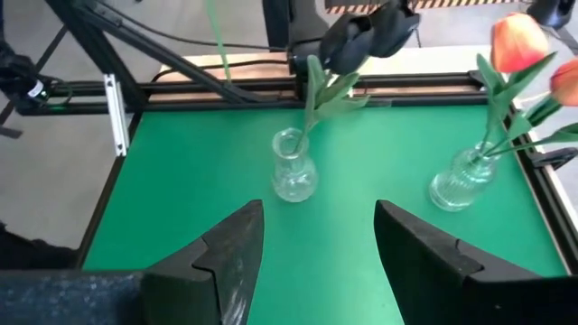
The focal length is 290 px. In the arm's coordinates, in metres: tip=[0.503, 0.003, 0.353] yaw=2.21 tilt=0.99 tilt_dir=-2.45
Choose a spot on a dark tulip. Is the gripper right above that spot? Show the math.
Dark tulip: pixel (346, 41)
Where the gripper would land: below the picture
Offset right in the picture ≈ 0.028 m
Offset up in the picture ≈ 0.158 m
Picture right, in the arm's axes = (cos(yaw), sin(yaw)) = (cos(2.21), sin(2.21)) = (-0.597, 0.803)
Picture up, in the arm's axes = (-sin(yaw), cos(yaw)) = (-0.803, -0.597)
Move = offset right × picture right + offset up × picture up = 0.028 × (-0.597, 0.803) + 0.158 × (-0.803, -0.597) = (-0.144, -0.072) m
New position = tip + move = (0.503, 0.003) + (-0.144, -0.072) = (0.359, -0.069) m
Distance to move = √((-0.144)² + (-0.072)²) = 0.161 m
Lined up (within 0.02 m)? 0.161 ≥ 0.02, so no
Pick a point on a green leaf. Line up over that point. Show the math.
Green leaf: pixel (494, 82)
Where the gripper would land: below the picture
Offset right in the picture ≈ 0.171 m
Offset up in the picture ≈ 0.171 m
Picture right, in the arm's axes = (cos(yaw), sin(yaw)) = (cos(2.21), sin(2.21)) = (-0.597, 0.803)
Picture up, in the arm's axes = (-sin(yaw), cos(yaw)) = (-0.803, -0.597)
Move = offset right × picture right + offset up × picture up = 0.171 × (-0.597, 0.803) + 0.171 × (-0.803, -0.597) = (-0.239, 0.035) m
New position = tip + move = (0.503, 0.003) + (-0.239, 0.035) = (0.264, 0.038) m
Distance to move = √((-0.239)² + 0.035²) = 0.242 m
Lined up already (within 0.02 m)? 0.242 ≥ 0.02, so no
